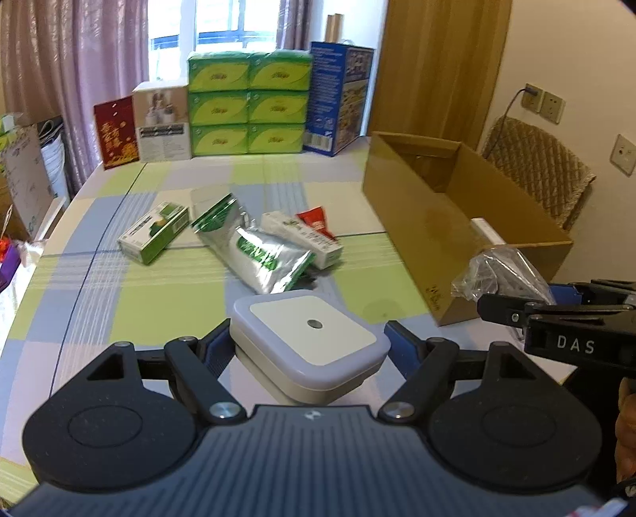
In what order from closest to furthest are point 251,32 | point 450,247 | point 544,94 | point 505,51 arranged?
point 450,247
point 544,94
point 505,51
point 251,32

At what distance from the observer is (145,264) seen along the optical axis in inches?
14.89

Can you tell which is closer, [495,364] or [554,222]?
[495,364]

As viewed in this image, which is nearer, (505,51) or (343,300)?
(343,300)

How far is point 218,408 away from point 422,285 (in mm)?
364

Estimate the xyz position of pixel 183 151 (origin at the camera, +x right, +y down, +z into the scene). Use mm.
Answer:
(-298, -237, 613)

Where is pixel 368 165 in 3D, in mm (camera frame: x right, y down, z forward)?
(105, -167, 535)

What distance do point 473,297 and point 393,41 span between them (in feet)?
2.614

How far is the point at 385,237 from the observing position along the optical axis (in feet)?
1.582

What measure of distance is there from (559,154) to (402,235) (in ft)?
2.148

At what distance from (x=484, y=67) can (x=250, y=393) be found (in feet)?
3.717

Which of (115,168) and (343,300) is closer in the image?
(343,300)

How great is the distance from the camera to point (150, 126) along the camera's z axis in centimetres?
55.1

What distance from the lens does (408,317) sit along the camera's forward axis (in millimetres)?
359

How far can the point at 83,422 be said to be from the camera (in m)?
0.043

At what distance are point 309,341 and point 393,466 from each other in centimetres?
7.7

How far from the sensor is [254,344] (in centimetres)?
11.5

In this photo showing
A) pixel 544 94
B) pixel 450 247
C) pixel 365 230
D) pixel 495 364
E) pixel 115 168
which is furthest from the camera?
pixel 544 94

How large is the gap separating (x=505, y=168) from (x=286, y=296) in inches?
38.36

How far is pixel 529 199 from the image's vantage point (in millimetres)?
385

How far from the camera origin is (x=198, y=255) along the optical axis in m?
0.408

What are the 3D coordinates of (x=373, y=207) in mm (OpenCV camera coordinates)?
(111, -86, 537)

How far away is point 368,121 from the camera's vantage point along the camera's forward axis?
82.0cm
